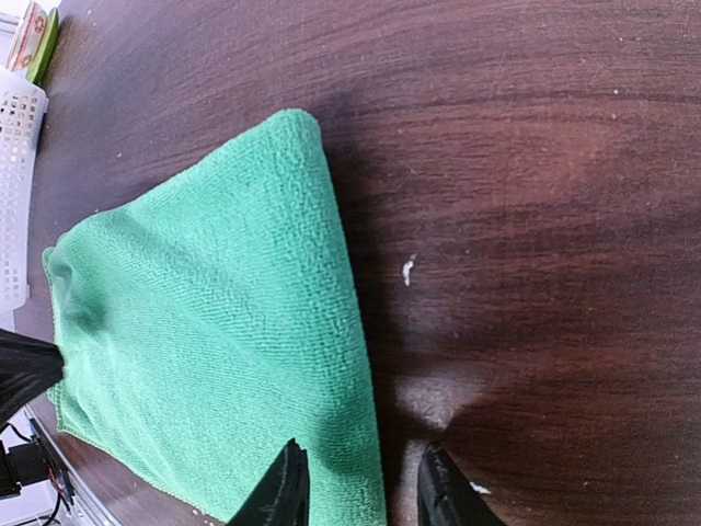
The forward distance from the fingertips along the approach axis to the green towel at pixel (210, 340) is 4.0 cm.
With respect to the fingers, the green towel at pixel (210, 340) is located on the left.
